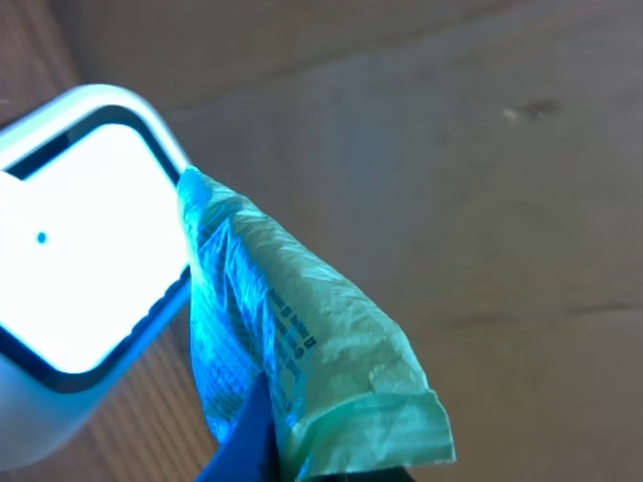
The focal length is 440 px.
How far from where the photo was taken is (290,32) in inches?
8.24

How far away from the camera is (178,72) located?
0.235m

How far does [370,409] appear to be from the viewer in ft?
0.225

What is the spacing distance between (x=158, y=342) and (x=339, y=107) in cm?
17.4

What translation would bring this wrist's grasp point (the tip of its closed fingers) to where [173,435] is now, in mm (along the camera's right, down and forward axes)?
(-89, 83, 165)

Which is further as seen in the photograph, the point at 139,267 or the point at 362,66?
the point at 362,66

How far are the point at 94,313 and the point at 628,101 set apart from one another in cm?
21.7

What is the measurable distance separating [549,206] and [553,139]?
0.097 feet

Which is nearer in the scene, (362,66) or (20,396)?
(20,396)

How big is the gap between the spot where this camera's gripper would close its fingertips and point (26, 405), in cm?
9.8

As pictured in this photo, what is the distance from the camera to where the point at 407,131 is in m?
0.205

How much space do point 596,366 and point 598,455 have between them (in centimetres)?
5.2

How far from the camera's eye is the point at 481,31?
0.600 ft

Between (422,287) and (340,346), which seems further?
(422,287)

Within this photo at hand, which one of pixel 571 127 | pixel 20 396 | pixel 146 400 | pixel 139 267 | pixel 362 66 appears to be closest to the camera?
pixel 20 396

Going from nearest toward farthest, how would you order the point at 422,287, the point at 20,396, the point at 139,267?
1. the point at 20,396
2. the point at 139,267
3. the point at 422,287

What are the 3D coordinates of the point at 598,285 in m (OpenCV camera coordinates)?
(0.126, 0.020, 0.197)

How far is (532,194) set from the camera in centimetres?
19.5

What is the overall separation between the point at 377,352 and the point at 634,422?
20.7cm

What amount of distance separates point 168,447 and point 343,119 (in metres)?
0.213

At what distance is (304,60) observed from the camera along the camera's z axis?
0.211 metres

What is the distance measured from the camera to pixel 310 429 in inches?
2.65

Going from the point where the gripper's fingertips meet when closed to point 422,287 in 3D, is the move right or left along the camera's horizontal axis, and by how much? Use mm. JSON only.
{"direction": "right", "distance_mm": 53}

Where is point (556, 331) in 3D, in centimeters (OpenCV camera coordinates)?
(11.4, 4.4, 20.9)

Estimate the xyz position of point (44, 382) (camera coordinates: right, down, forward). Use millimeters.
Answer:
(-86, 44, 133)

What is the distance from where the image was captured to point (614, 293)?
0.642 feet

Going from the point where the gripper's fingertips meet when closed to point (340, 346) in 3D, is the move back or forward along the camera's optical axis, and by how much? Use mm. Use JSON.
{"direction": "back", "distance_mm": 20}
